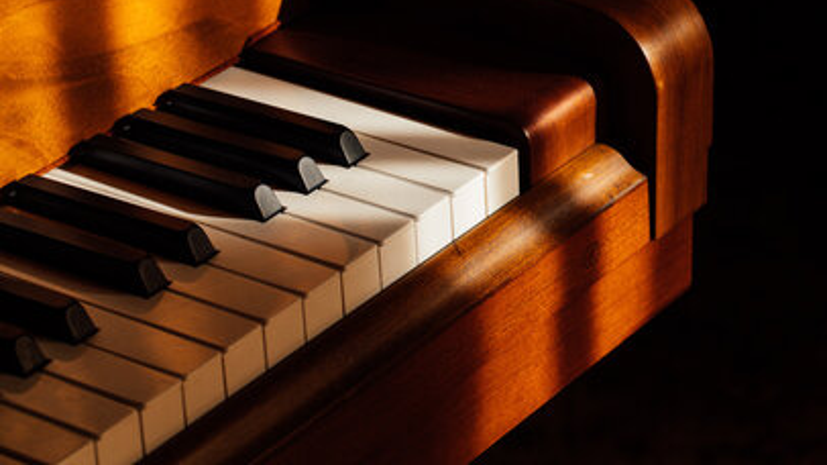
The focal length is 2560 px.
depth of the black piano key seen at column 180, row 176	0.96 m
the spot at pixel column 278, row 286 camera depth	0.90 m
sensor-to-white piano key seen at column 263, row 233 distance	0.94 m
